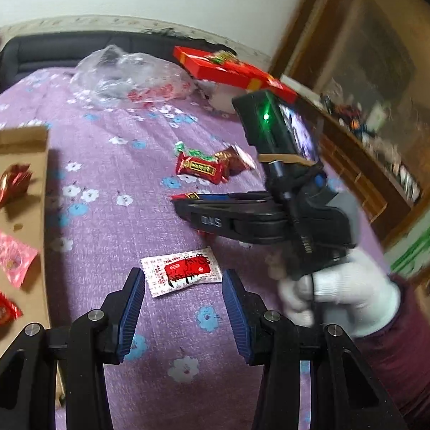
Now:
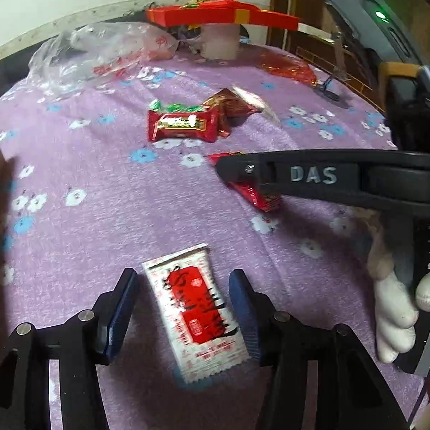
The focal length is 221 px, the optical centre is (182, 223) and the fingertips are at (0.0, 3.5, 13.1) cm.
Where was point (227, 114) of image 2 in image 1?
[229, 167]
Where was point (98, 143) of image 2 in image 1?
[137, 163]
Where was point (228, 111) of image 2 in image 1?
[231, 165]
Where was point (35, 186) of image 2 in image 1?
[85, 181]
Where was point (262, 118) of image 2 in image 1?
[251, 174]
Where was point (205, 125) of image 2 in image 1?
[214, 172]
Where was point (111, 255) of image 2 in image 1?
[156, 244]
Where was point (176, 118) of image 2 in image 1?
[197, 162]
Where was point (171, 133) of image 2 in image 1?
[192, 171]
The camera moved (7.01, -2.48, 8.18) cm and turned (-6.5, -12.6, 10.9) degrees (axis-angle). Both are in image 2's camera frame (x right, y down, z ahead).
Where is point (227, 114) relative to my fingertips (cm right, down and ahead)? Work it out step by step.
Same point in image 1: (229, 167)
Lens distortion: noticeable, but triangulation still works here
Without the rotation = (229, 167) rotated by (6.5, 12.6, -10.9) degrees = (270, 120)
Shift in x = 270 − 227 = 43 px
Pixels from centre = 270 − 182 = 88 px
Depth = (focal length × move right − pixels from centre × move ahead) ÷ shift = (221 × 7.01 − 88 × 8.18) ÷ 43 = (1549.21 − 719.84) ÷ 43 = 829.37 ÷ 43 = 19.3 cm
Right of the camera ≈ 4.4 cm
Down from the camera ≈ -10.5 cm
Offset = (right, down, depth) − fingertips = (4.4, -10.5, 19.3) − (0.0, 3.5, 13.1) = (4.4, -14.0, 6.2) cm
Would the fingertips close on that exact spot? no
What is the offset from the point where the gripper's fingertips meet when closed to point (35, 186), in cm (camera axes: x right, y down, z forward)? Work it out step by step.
Same point in image 1: (85, 181)
Lens distortion: too large to triangulate
Depth by eye ≈ 17.5 cm
Right of the camera ≈ -14.1 cm
Down from the camera ≈ -3.5 cm
Offset = (right, down, depth) − fingertips = (-14.1, -3.5, 17.5) − (0.0, 3.5, 13.1) = (-14.1, -7.0, 4.4) cm
Would the fingertips close on that exact spot? no
